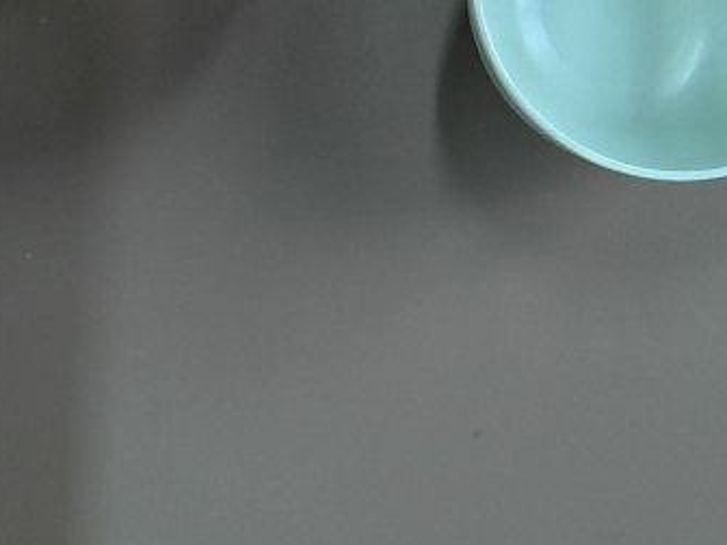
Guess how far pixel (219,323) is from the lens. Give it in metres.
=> about 0.368 metres
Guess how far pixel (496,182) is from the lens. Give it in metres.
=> about 0.382 metres
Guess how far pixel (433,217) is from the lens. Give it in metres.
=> about 0.379 metres
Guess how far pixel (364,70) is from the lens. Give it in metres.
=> about 0.374 metres
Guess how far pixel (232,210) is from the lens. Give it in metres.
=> about 0.368 metres
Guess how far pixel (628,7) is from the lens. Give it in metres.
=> about 0.380 metres
